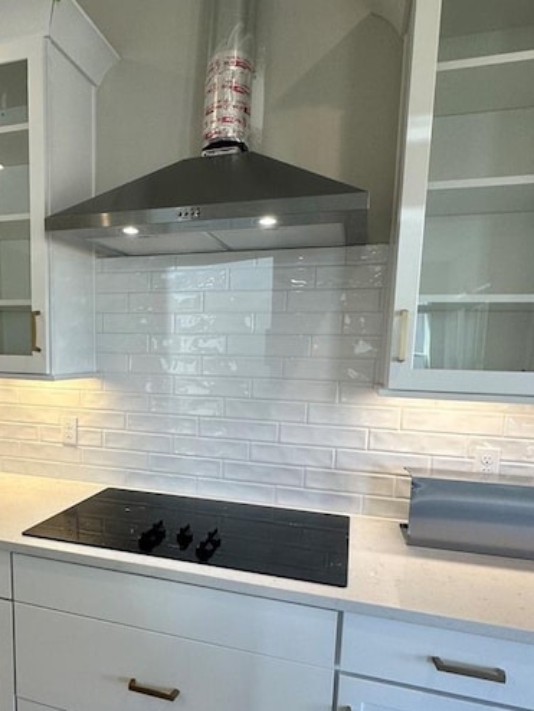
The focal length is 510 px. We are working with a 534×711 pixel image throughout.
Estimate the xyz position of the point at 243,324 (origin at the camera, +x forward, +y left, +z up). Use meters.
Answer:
(1.78, 0.09, 0.09)

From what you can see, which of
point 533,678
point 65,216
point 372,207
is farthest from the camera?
point 372,207

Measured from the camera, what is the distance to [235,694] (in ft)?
3.86

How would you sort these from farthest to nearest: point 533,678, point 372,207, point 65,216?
point 372,207 > point 65,216 > point 533,678

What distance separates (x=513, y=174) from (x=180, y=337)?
1.06 meters

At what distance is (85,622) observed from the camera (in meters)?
1.25

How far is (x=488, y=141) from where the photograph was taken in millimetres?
1512

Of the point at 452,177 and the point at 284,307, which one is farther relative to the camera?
the point at 284,307

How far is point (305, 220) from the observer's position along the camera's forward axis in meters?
1.36

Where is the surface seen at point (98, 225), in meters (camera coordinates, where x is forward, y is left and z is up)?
(1.40, 0.47, 0.35)

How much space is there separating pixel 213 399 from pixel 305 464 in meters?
0.39

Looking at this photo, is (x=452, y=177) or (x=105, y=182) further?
(x=105, y=182)

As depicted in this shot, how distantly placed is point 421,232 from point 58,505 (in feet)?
4.46

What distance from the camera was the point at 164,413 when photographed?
1.83 metres

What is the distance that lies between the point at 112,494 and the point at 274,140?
4.30 feet

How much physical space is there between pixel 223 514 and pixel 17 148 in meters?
1.36

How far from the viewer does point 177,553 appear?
1283mm

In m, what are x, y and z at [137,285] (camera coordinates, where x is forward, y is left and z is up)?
(1.85, 0.48, 0.24)

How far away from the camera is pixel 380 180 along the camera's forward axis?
170 cm

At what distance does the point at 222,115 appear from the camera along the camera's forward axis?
1.55 meters

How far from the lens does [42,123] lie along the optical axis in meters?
1.61

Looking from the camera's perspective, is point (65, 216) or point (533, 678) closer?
point (533, 678)

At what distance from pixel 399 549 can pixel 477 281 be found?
76 cm
